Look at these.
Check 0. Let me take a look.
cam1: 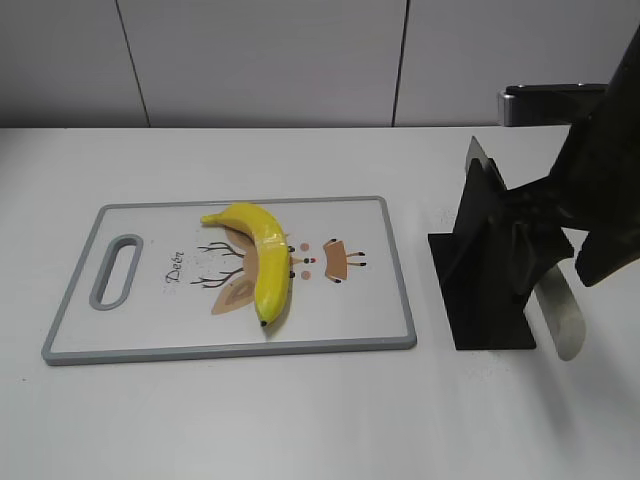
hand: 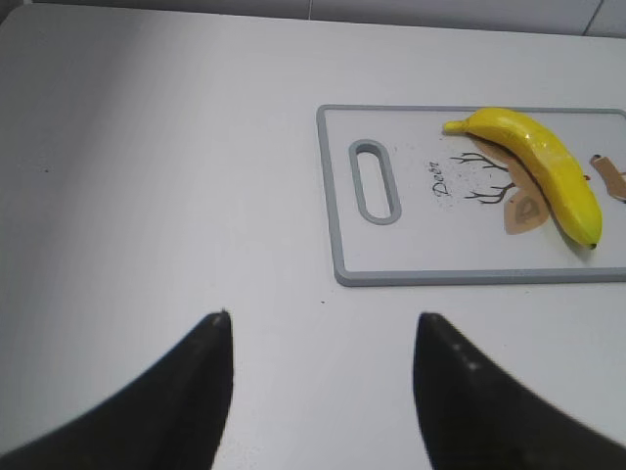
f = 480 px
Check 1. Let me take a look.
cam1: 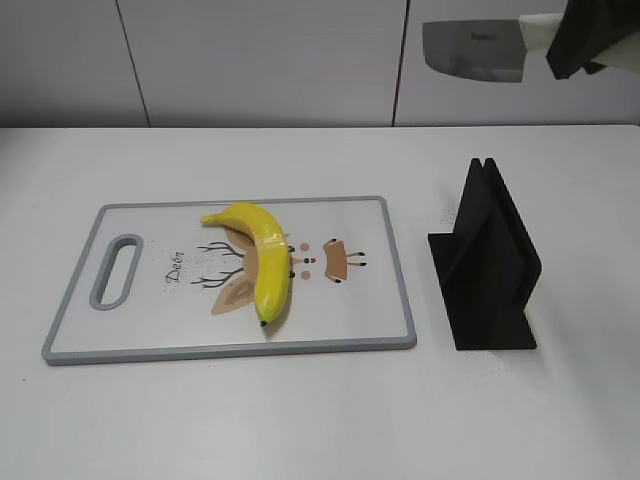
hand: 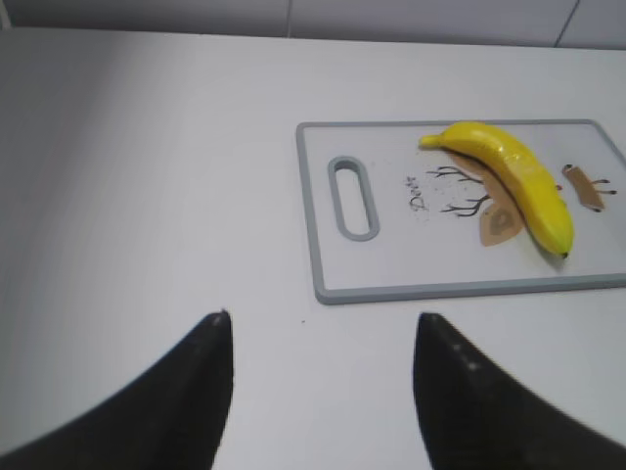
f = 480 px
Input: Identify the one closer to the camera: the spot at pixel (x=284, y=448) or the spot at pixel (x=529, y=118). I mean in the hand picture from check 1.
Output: The spot at pixel (x=284, y=448) and the spot at pixel (x=529, y=118) differ in depth, and the closer of them is the spot at pixel (x=284, y=448).
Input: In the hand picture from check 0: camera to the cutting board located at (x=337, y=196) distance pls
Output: The scene depth at the cutting board located at (x=337, y=196) is 0.45 m.
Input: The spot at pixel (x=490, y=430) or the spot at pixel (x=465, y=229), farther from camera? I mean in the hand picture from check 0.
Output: For the spot at pixel (x=490, y=430) versus the spot at pixel (x=465, y=229), the deeper object is the spot at pixel (x=465, y=229).
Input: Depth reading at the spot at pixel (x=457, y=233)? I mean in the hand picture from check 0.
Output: Measured from the camera, the spot at pixel (x=457, y=233) is 0.43 m away.
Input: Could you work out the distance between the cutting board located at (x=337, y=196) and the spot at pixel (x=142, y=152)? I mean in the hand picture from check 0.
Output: The real-world distance between the cutting board located at (x=337, y=196) and the spot at pixel (x=142, y=152) is approximately 0.19 m.
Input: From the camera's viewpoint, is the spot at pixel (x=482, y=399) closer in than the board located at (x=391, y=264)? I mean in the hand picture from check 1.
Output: Yes.
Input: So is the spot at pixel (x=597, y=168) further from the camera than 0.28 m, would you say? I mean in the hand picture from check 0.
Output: Yes.
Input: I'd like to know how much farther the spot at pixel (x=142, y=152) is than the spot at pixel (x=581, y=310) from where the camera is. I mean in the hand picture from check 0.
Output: The spot at pixel (x=142, y=152) is farther from the camera than the spot at pixel (x=581, y=310) by 0.07 m.
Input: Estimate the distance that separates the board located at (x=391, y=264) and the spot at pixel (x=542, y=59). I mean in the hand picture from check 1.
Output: The board located at (x=391, y=264) and the spot at pixel (x=542, y=59) are 0.45 m apart.
